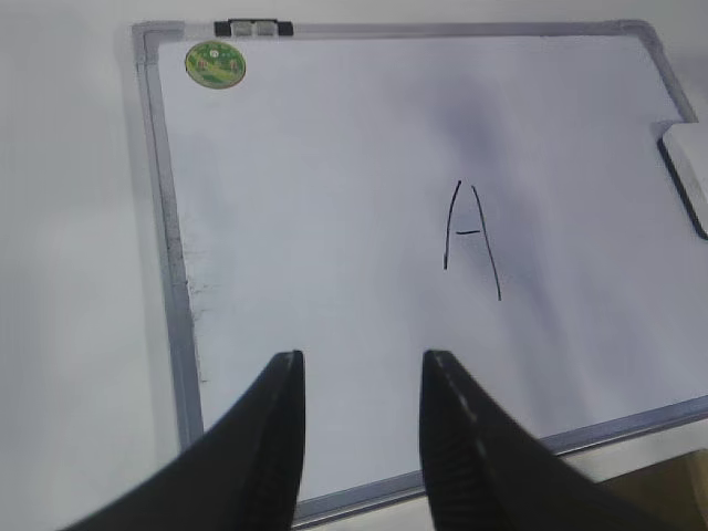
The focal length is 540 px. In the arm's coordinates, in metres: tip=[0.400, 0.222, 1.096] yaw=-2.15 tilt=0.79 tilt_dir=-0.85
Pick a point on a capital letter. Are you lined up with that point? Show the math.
Capital letter: at (470, 237)
Where the gripper would land if it went straight down: (246, 450)
Gap right in the image ≈ 0.191 m
Gap up in the image ≈ 0.191 m
Image right, in the arm's axes = (cos(yaw), sin(yaw)) = (cos(-2.15), sin(-2.15)) = (-0.547, -0.837)
Image up, in the arm's axes = (-sin(yaw), cos(yaw)) = (0.837, -0.547)
Move = gap right · image right + gap up · image up = 0.191 · (-0.547, -0.837) + 0.191 · (0.837, -0.547) = (0.055, -0.264) m
Goal = tip + move = (0.400, 0.222) + (0.055, -0.264) = (0.455, -0.042) m
Length of the move = √(0.055² + (-0.264)²) = 0.270 m
Lined up (within 0.02 m)? 0.270 ≥ 0.02, so no
